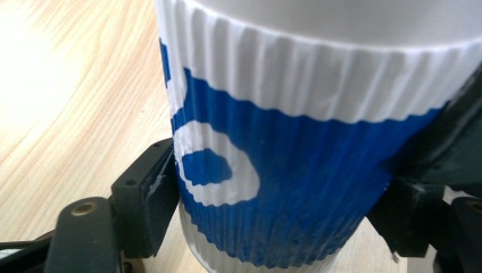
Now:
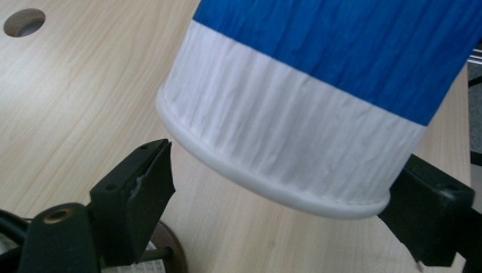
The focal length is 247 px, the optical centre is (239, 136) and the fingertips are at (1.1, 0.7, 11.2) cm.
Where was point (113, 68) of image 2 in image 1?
[75, 69]
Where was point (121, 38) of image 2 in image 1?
[84, 37]
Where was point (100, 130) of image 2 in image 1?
[58, 138]
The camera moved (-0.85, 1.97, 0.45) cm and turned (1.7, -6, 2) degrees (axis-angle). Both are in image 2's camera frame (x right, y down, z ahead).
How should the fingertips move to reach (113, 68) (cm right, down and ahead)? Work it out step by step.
In image 1: (75, 69)
Lens distortion: small
With the camera's turn undone = (75, 69) rotated by (-1.7, 6, -2) degrees = (109, 86)
Parallax in y = 86 - 68 = 18 px
Pixels from centre = 86 - 136 = -50 px
Depth = (focal length * move down - pixels from centre * move ahead) / parallax = (247 * 1.97 - (-50) * 0.45) / 18 = (486.59 - (-22.5)) / 18 = 509.09 / 18 = 28.3 cm
Right of the camera: about -14.7 cm
Down from the camera: about -7.8 cm
From the fingertips = (right, down, depth) - fingertips = (-14.7, -7.8, 28.3) - (1.1, 0.7, 11.2) = (-15.8, -8.5, 17.1) cm
If I closed now, would that point be between the fingertips? no
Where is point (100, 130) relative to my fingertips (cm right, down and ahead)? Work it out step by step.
In image 1: (58, 138)
Lens distortion: small
With the camera's turn undone = (58, 138) rotated by (-1.7, 6, -2) degrees = (95, 150)
Parallax in y = 150 - 130 = 20 px
Pixels from centre = 150 - 136 = 14 px
Depth = (focal length * move down - pixels from centre * move ahead) / parallax = (247 * 1.97 - 14 * 0.45) / 20 = (486.59 - 6.3) / 20 = 480.29 / 20 = 24.0 cm
Right of the camera = (x - centre x) * depth / focal length = (100 - 239) * 24.0 / 247 = -13.5 cm
Down from the camera = (y - centre y) * depth / focal length = (130 - 136) * 24.0 / 247 = -0.6 cm
From the fingertips = (right, down, depth) - fingertips = (-13.5, -0.6, 24.0) - (1.1, 0.7, 11.2) = (-14.6, -1.3, 12.8) cm
If I closed now, would that point be between the fingertips? no
